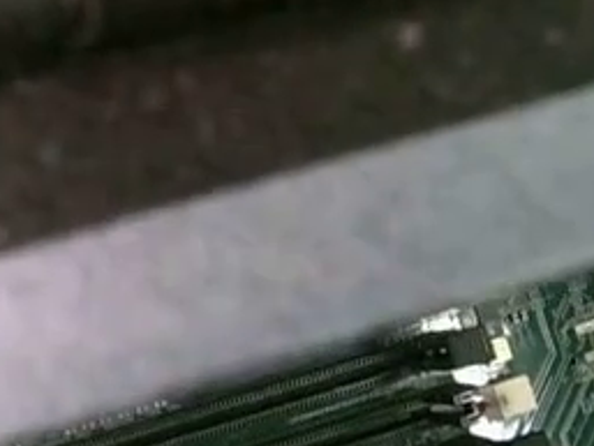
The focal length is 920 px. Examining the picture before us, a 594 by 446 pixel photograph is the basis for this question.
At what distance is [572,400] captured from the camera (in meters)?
0.184

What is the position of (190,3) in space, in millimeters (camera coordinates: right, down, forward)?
(-3, -6, 25)

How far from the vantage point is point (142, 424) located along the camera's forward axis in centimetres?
16.7

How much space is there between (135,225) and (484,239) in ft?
0.034

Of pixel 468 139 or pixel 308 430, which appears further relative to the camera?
pixel 308 430

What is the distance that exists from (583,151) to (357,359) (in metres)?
0.149

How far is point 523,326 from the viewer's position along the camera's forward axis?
7.27 inches

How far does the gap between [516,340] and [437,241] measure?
163 mm

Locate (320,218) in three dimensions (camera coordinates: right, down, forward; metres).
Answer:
(0.001, 0.000, 0.026)

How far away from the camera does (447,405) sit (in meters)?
0.175

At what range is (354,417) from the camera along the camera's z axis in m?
0.174

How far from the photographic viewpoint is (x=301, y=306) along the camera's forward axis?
26mm

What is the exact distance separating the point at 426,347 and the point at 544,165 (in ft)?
0.491

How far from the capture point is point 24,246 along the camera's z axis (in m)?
0.024

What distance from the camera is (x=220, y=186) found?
25mm

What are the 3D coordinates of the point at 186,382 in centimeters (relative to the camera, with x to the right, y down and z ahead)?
(-0.3, 0.4, 2.5)

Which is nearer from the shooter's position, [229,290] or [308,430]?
[229,290]

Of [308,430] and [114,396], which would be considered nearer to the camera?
[114,396]

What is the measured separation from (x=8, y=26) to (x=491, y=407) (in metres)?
0.154

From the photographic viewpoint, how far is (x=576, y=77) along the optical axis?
0.029 m
